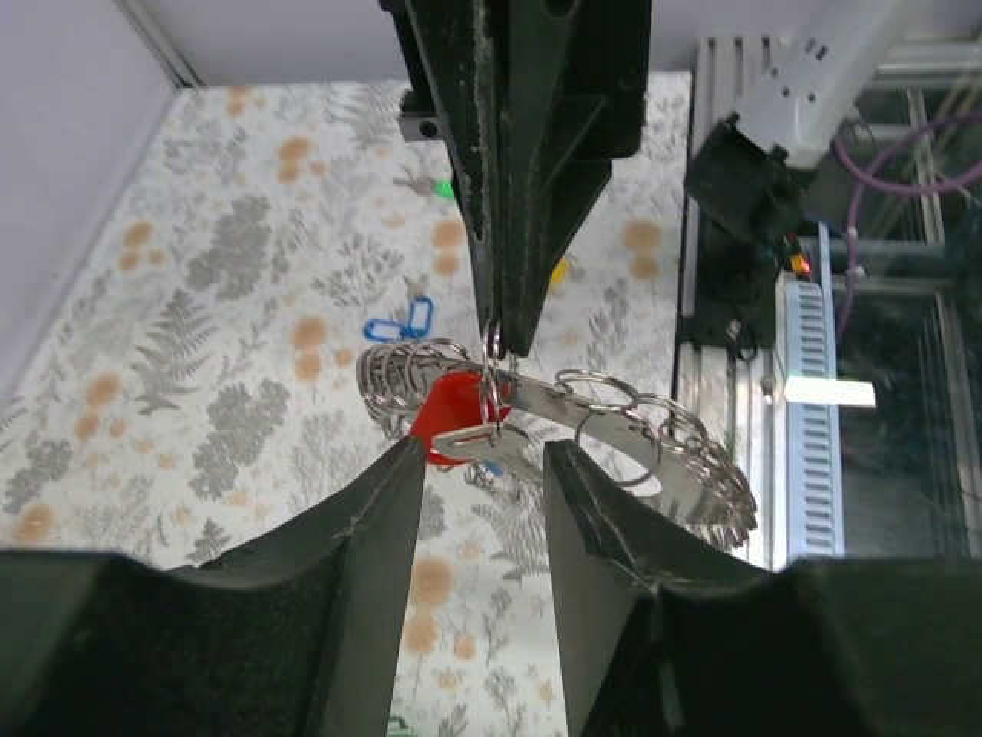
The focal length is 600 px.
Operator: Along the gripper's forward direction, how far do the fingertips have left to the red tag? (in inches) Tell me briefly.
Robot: Still 0.6 in.
